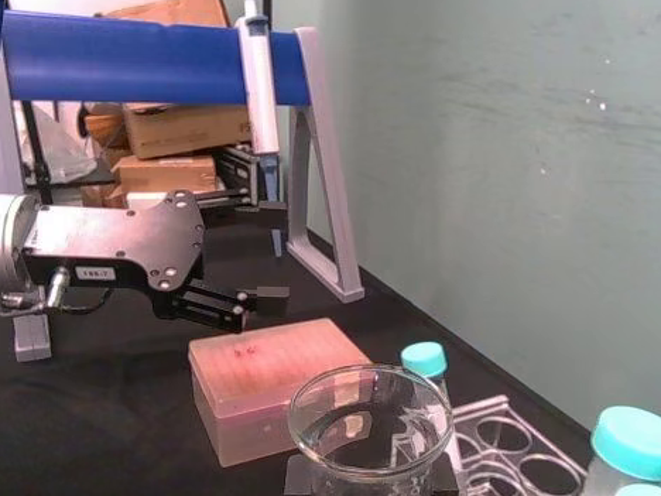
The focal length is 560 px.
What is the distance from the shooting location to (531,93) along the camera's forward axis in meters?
0.882

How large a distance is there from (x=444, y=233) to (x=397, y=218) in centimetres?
17.8

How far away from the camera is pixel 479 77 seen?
98.2 cm

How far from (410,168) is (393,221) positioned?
0.145 meters

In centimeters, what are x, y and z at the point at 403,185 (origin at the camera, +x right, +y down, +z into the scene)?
(16.3, -13.7, 124.8)

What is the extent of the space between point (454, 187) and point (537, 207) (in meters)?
0.216

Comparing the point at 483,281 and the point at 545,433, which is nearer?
the point at 545,433

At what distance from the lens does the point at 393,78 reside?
1.222 metres

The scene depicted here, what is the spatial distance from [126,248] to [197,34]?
0.860ft

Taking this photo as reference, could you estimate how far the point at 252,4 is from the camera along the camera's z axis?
1.641 ft

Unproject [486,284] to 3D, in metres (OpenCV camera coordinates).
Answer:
(0.294, 0.069, 1.038)

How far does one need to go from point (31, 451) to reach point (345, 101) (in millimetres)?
1199

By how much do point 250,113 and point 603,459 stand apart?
407 millimetres

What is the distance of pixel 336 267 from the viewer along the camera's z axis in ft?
2.147

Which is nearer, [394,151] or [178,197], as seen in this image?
[178,197]

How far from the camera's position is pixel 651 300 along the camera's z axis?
0.735 metres

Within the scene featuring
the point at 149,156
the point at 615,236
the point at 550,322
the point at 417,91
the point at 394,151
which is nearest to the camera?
the point at 615,236

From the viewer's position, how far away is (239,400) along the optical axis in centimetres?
35.3

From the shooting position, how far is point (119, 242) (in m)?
0.317

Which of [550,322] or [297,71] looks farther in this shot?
[550,322]

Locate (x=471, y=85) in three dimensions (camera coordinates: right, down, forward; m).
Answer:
(0.251, -0.289, 1.004)

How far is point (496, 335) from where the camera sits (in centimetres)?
103.2

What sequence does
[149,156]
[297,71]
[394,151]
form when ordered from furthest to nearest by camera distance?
[149,156]
[394,151]
[297,71]
